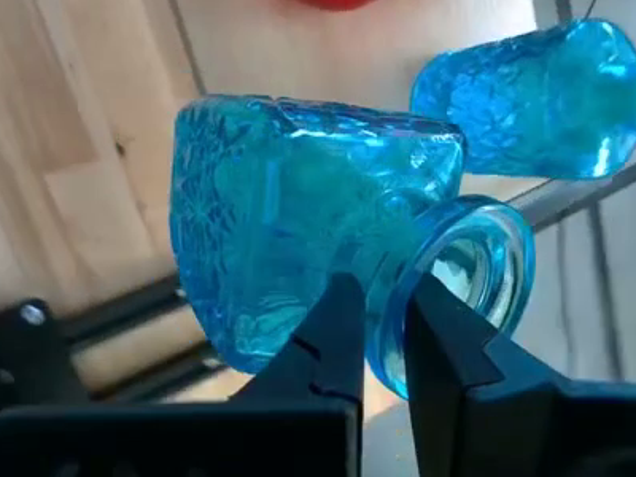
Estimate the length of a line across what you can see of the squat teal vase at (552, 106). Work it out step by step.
Physical size ≈ 6.1 cm
Edges: (534, 33), (570, 178)
Size in pixels = sqrt((570 - 534)^2 + (178 - 33)^2) = 149 px
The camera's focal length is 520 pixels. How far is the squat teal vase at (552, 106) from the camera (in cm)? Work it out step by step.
Depth = focal length * physical size / size in pixels = 520 * 6.1 / 149 = 21.3 cm
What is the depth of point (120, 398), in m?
0.332
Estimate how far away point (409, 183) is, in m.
0.127
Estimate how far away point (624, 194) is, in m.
2.007
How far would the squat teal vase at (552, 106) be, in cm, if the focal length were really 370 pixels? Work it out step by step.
Depth = focal length * physical size / size in pixels = 370 * 6.1 / 149 = 15.1 cm
